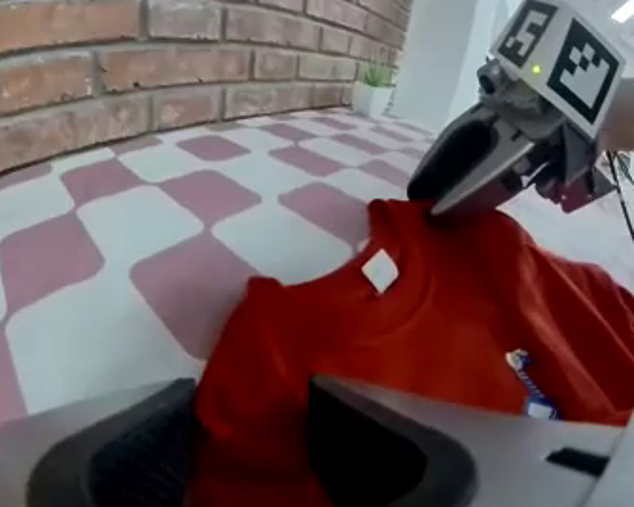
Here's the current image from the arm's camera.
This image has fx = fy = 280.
In the real scene, the spot at pixel x=42, y=381 and the spot at pixel x=231, y=99 are separated by 0.433m, point to point.
In the real scene, the spot at pixel x=385, y=0 and the spot at pixel x=78, y=89 are separated by 0.750m, point to point.
In the real scene, the spot at pixel x=438, y=277 and the spot at pixel x=343, y=76 are separated by 0.595m, point to point.
Seen from the camera, the spot at pixel x=343, y=76 lies further off than the spot at pixel x=78, y=89 by about 0.406m.
Judging by eye, the spot at pixel x=438, y=277 is 0.200m from the camera.
Of the spot at pixel x=42, y=381 and the spot at pixel x=231, y=99, the lower depth value goes to the spot at pixel x=42, y=381.
